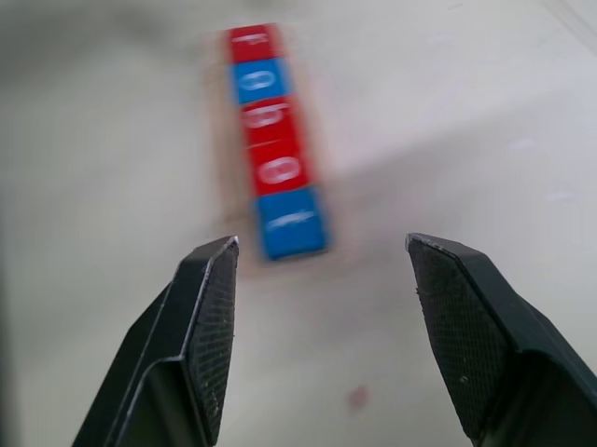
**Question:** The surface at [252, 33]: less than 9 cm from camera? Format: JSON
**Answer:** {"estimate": false}

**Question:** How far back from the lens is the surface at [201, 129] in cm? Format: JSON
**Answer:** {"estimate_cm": 20}

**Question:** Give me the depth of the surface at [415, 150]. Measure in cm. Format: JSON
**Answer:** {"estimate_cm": 21}

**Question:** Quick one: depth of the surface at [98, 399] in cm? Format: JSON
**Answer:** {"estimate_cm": 6}

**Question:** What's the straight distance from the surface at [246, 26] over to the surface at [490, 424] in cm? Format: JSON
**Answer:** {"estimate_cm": 24}

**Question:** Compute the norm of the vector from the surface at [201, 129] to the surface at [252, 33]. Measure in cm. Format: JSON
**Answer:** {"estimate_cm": 8}

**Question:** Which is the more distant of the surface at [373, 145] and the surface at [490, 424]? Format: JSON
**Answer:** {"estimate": "surface at [373, 145]"}

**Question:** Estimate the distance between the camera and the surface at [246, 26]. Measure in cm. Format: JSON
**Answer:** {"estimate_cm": 24}

